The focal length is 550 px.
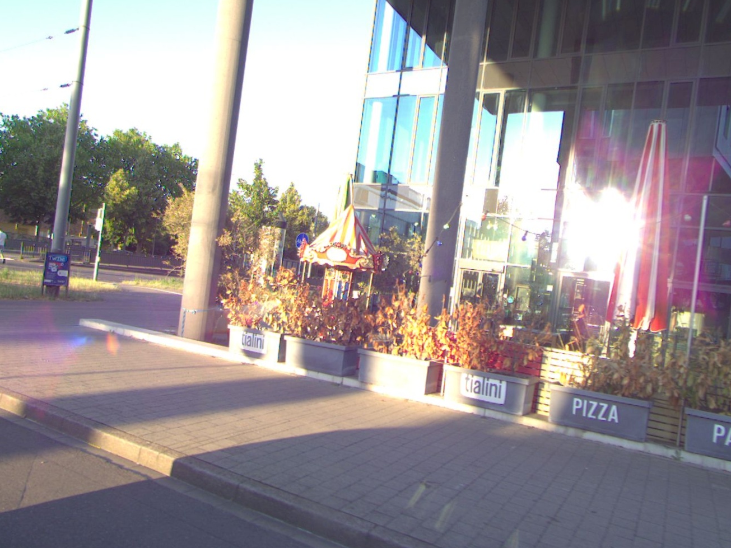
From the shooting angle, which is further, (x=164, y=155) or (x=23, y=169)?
(x=164, y=155)

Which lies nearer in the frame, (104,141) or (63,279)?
(63,279)

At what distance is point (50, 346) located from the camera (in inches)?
308

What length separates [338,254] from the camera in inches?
386

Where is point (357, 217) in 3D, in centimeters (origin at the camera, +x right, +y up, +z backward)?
(-16, 103, -1056)

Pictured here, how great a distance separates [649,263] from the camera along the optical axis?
895 centimetres

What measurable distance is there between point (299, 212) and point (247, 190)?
23547 millimetres

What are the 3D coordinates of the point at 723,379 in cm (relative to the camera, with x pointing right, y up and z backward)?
(348, -98, -534)

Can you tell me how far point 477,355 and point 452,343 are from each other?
0.47 metres

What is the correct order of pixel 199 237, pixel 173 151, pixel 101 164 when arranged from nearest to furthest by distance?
1. pixel 199 237
2. pixel 101 164
3. pixel 173 151

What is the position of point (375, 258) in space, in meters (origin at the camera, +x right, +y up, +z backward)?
(0.18, 0.27, -10.03)

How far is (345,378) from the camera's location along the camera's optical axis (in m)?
7.41

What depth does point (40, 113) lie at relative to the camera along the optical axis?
69241mm

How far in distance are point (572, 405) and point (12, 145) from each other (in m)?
69.1

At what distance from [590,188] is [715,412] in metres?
9.71

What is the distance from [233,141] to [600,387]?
24.2 ft

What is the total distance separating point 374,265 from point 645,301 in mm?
4523

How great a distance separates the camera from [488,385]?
20.8 feet

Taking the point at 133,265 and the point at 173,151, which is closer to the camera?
the point at 133,265

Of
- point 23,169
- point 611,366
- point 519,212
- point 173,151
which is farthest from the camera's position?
point 173,151

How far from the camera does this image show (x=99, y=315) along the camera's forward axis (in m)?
12.7

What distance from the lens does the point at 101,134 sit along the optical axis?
228ft

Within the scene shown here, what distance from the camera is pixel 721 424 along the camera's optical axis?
205 inches
